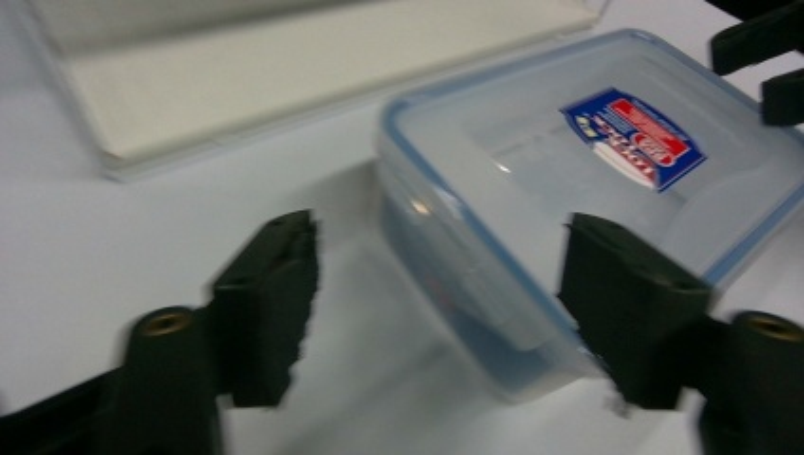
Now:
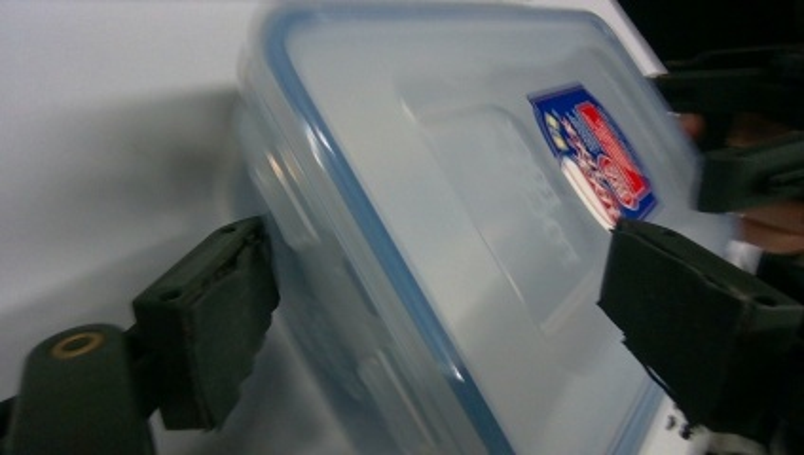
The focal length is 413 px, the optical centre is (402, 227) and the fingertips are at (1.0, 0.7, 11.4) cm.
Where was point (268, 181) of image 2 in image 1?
[406, 189]
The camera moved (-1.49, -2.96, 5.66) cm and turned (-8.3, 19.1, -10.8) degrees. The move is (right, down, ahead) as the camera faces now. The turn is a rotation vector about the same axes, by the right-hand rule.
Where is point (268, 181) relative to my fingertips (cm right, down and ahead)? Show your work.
In image 1: (406, 189)
Lens distortion: small
Without the rotation = (406, 189) rotated by (8.3, -19.1, 10.8) degrees = (276, 111)
Parallax in y = 111 - 181 = -70 px
Pixels from centre = 111 - 227 = -116 px
Depth = (focal length * move down - pixels from centre * move ahead) / parallax = (413 * (-2.96) - (-116) * 5.66) / (-70) = (-1222.48 - (-656.56)) / (-70) = -565.92 / (-70) = 8.1 cm
Right of the camera = (x - centre x) * depth / focal length = (268 - 402) * 8.1 / 413 = -2.6 cm
Down from the camera = (y - centre y) * depth / focal length = (181 - 227) * 8.1 / 413 = -0.9 cm
From the fingertips = (right, down, depth) - fingertips = (-2.6, -0.9, 8.1) - (1.0, 0.7, 11.4) = (-3.6, -1.6, -3.3) cm
Between the fingers? no
